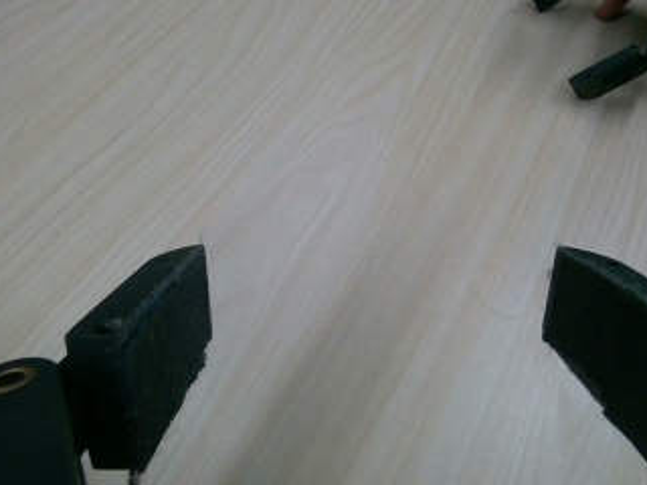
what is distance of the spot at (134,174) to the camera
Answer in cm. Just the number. 26.4
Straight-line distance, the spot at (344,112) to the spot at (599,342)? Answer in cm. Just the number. 23.5
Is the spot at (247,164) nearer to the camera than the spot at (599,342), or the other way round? spot at (599,342)
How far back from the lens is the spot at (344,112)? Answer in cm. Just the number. 28.7
